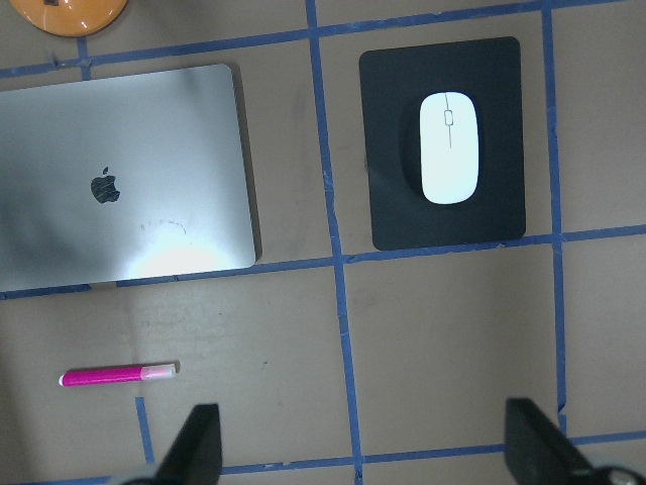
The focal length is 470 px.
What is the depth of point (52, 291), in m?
0.528
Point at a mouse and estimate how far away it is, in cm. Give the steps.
Location: (449, 152)
Edges: (447, 92), (451, 203)
Size in the image = √((451 − 447)² + (203 − 92)²) = 111 px
Real size ≈ 11.3 cm
Depth = focal length × real size / size in the image = 470 × 11.3 / 111 = 47.8 cm
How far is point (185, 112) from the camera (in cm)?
49.1
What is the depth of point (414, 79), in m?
0.487
